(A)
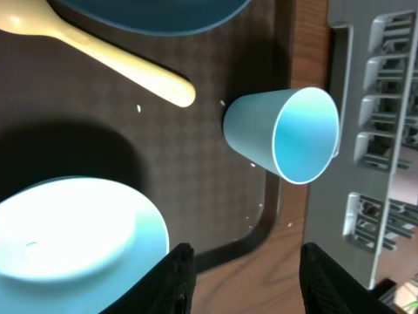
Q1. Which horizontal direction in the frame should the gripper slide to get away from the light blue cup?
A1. Left

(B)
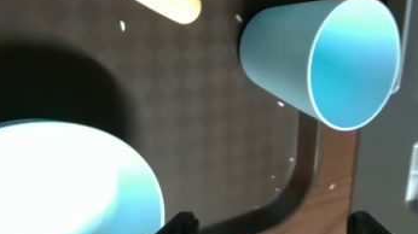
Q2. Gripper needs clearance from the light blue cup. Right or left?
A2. Left

